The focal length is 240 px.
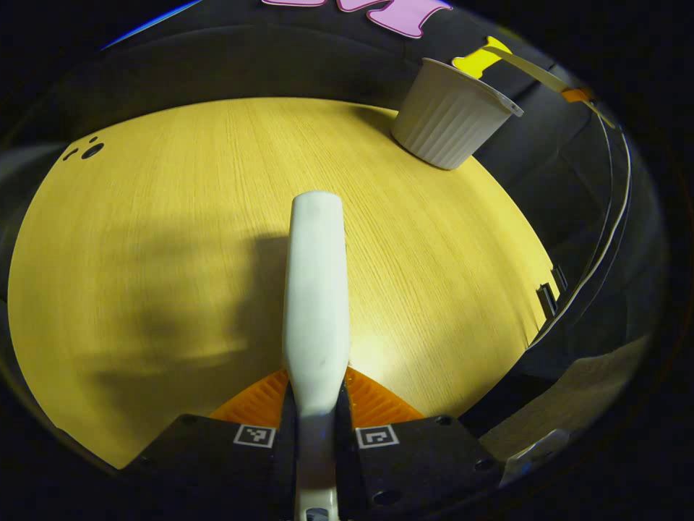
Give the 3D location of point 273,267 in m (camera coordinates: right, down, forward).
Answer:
(-0.060, 0.006, 0.181)

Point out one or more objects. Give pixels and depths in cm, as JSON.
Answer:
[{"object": "pale yellow wood-grain counter", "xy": [155, 239], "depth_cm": 15.2}]

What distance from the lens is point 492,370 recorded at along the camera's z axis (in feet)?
0.676

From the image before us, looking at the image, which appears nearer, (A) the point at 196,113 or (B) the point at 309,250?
(B) the point at 309,250

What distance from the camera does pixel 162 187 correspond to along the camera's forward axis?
172 millimetres

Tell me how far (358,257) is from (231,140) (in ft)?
0.754

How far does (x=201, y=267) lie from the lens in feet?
0.524

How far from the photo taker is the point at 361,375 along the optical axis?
0.385 feet

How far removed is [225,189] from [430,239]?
0.226m

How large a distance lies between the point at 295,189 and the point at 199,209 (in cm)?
9.9

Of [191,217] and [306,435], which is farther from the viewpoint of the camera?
[191,217]

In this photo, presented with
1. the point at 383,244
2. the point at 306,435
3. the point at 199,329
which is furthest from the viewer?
the point at 383,244

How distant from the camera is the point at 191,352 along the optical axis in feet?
0.428

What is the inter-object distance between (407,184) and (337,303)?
0.237 metres

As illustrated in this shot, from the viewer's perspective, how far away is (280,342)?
0.515 feet

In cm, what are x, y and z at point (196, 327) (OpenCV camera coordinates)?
(-11.1, 5.8, 14.0)

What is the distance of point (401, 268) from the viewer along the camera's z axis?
221mm

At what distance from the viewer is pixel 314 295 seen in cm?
11.0
